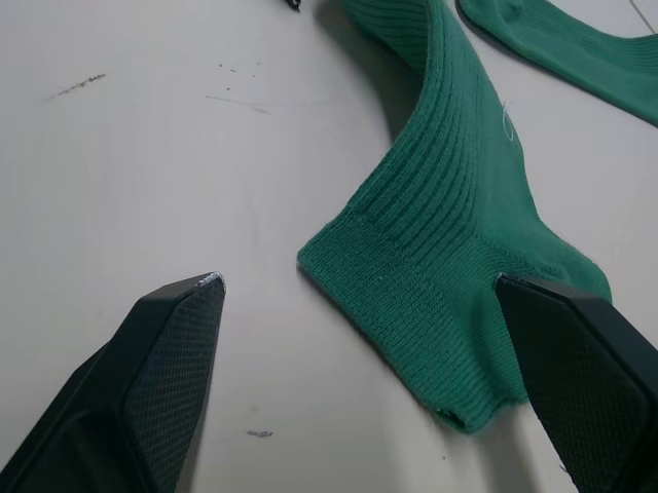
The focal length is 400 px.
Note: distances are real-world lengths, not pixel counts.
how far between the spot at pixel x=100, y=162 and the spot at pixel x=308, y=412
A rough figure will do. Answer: Approx. 9cm.
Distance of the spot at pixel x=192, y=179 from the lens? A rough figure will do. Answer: Approx. 11cm.
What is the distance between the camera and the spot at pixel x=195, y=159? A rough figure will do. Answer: Approx. 12cm.
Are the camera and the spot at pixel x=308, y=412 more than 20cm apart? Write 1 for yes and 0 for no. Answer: 0
